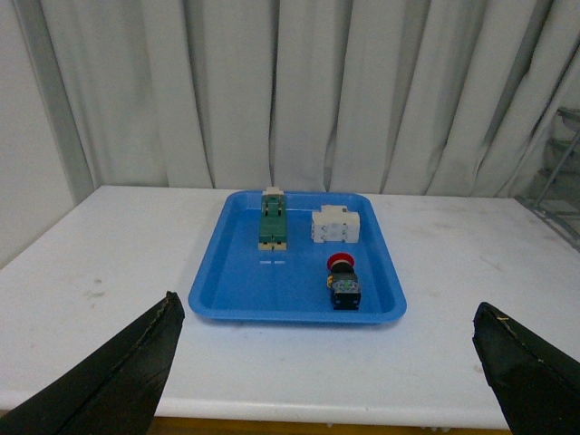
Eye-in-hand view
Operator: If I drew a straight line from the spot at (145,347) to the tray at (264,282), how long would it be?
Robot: 433 millimetres.
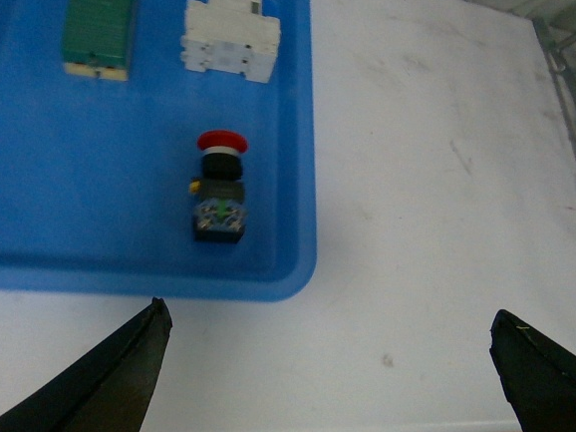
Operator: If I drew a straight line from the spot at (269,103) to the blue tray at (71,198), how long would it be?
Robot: 177 millimetres.
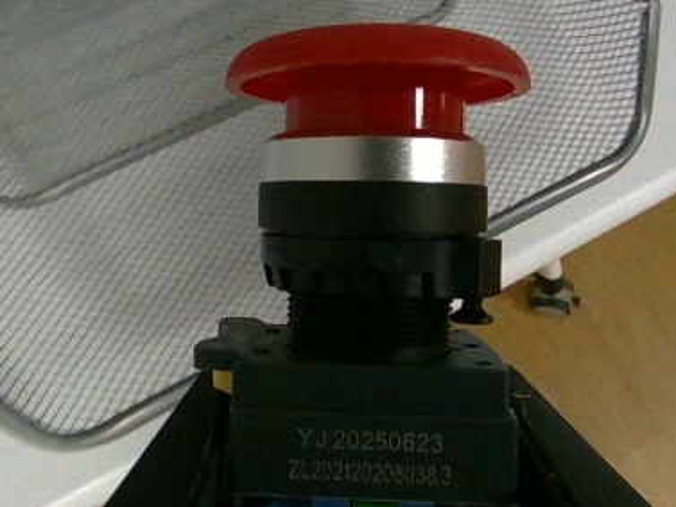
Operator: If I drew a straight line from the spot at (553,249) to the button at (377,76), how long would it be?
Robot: 283 millimetres.
